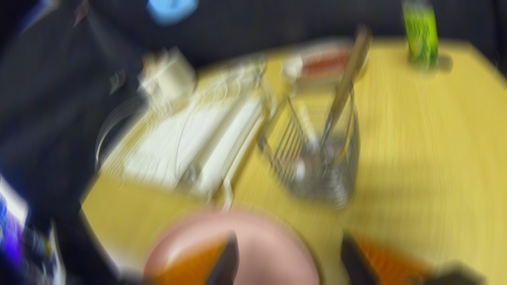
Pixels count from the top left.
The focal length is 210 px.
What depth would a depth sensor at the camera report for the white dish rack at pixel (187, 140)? Around 45.8 centimeters
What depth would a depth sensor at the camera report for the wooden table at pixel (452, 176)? Around 14.6 centimeters
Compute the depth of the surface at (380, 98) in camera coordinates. Around 28.6 centimeters
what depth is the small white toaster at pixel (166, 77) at Around 60.0 centimeters
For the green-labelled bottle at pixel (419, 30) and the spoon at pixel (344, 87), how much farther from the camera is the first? Around 4.9 centimeters
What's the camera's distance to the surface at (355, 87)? Around 33.5 centimeters
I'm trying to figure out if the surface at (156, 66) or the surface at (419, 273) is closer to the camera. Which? The surface at (419, 273)
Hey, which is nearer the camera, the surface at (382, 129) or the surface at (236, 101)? The surface at (382, 129)
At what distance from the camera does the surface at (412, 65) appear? Around 29.6 centimeters
